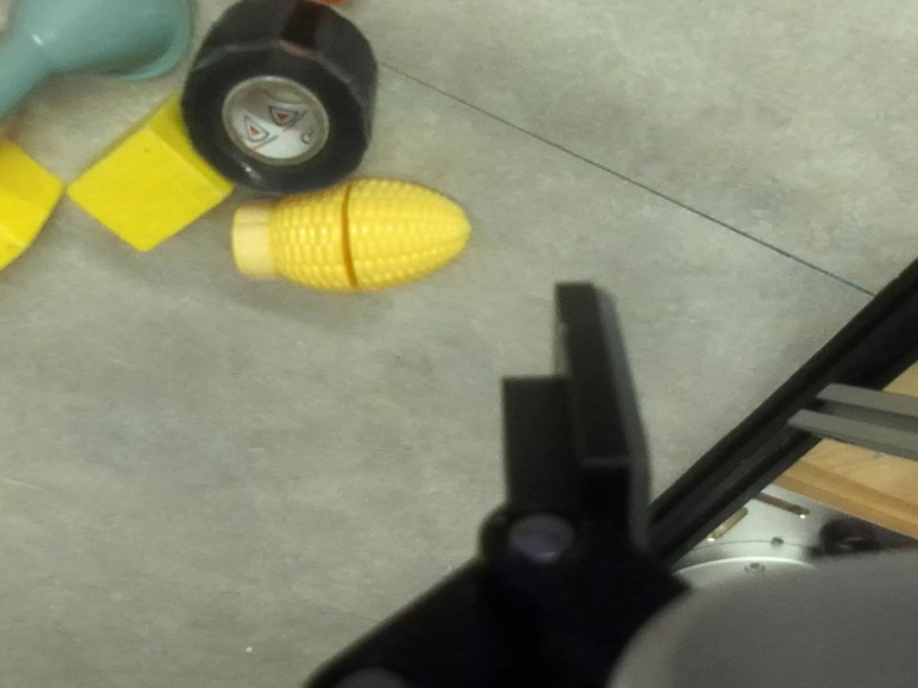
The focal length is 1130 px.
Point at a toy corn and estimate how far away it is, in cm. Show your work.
Position in the image: (353, 236)
Opposite edges: (232, 234), (469, 234)
Size in pixels = 469 − 232 = 237 px
Actual size ≈ 7.9 cm
Depth = focal length × actual size ÷ size in pixels = 1130 × 7.9 ÷ 237 = 37.7 cm
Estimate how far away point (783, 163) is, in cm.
37.7
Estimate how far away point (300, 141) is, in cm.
34.2
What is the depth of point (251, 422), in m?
0.476
